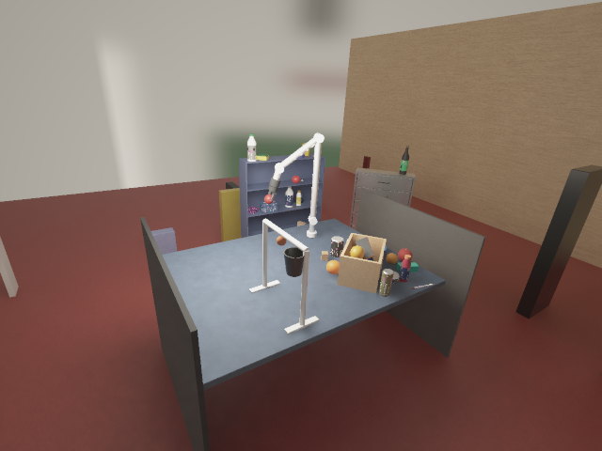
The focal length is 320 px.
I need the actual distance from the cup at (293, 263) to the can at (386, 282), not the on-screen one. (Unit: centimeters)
Around 57 cm
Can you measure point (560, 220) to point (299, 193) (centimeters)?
Around 193 cm
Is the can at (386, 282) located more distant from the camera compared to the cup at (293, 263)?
Yep
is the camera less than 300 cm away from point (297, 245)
Yep
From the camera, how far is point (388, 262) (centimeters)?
Around 186 cm
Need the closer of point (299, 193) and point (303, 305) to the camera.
Point (303, 305)
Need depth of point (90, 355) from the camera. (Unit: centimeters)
Around 202 cm
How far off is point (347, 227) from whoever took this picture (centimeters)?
Around 234 cm
